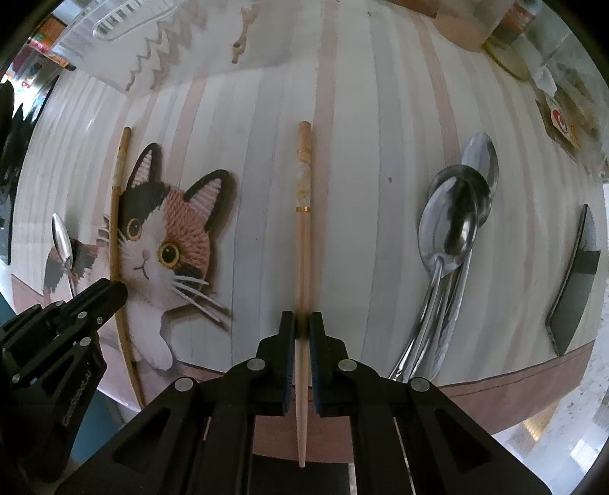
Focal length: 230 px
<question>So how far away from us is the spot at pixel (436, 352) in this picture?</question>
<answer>Around 11.7 cm.</answer>
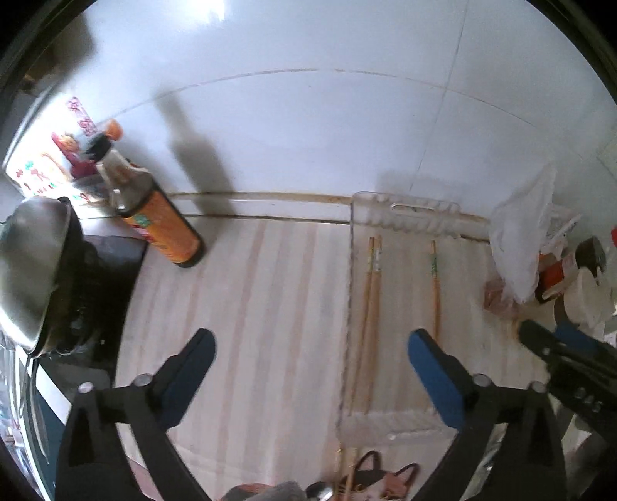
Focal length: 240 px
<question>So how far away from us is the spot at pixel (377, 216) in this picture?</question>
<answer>Around 33.1 cm.</answer>
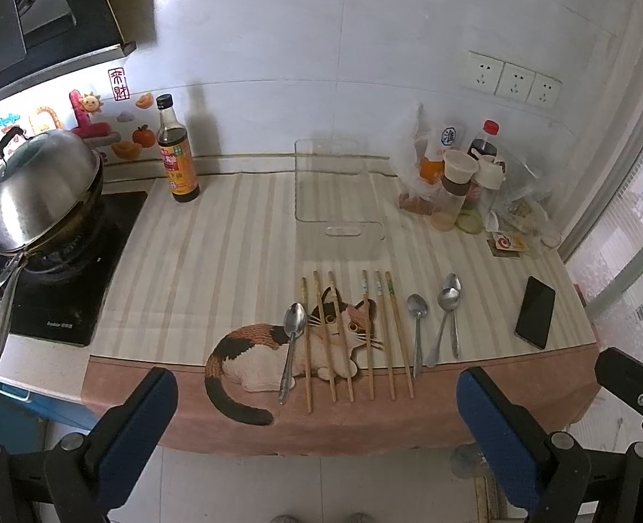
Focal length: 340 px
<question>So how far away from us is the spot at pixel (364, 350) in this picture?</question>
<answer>Around 49.1 cm.</answer>
